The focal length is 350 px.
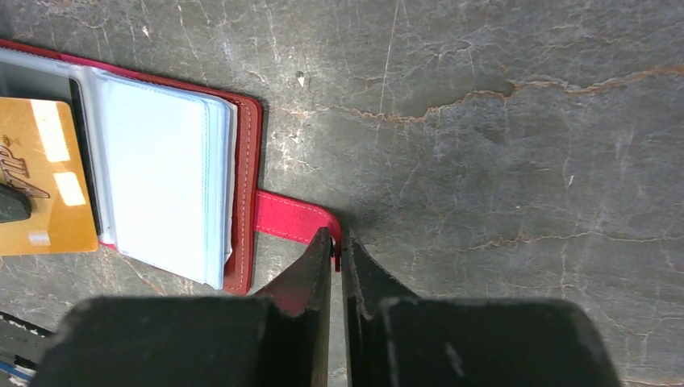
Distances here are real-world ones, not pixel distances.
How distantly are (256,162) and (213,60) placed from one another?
45 mm

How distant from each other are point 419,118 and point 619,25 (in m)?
0.06

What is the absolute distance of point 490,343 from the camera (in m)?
0.03

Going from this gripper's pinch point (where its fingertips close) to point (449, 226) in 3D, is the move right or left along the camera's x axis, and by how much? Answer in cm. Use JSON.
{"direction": "right", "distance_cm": 4.6}

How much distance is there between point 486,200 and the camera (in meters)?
0.14

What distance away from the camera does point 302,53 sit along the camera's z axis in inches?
5.21

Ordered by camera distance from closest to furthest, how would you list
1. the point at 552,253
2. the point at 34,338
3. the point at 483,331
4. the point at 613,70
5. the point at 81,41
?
1. the point at 483,331
2. the point at 613,70
3. the point at 552,253
4. the point at 81,41
5. the point at 34,338

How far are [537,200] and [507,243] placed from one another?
0.068 feet

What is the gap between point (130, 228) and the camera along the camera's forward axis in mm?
179

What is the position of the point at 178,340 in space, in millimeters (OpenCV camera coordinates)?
(-15, 13, 32)

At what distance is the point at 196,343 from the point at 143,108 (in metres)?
0.15

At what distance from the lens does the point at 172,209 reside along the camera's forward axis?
16.6 cm

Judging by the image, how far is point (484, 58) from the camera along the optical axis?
0.12 metres

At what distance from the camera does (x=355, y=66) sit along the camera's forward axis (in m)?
0.13

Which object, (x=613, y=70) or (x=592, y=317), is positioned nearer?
(x=613, y=70)

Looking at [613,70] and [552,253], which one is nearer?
[613,70]

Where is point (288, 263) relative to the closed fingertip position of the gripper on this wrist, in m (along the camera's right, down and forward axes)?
(-0.024, 0.017, 0.023)

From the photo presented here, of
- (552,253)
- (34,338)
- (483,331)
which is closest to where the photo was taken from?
(483,331)

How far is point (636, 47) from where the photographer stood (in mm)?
105

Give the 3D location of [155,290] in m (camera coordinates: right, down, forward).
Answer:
(-0.111, 0.058, 0.208)

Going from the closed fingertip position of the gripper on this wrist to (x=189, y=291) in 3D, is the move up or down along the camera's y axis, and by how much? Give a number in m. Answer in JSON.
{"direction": "down", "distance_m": 0.039}

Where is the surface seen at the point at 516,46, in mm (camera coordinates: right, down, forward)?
(58, -49, 113)

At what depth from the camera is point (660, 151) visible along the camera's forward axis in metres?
0.11

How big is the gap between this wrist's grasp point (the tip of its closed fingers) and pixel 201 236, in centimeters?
6.7

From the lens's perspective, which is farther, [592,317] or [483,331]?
[592,317]

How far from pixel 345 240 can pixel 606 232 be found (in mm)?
96

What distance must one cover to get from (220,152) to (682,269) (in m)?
0.18
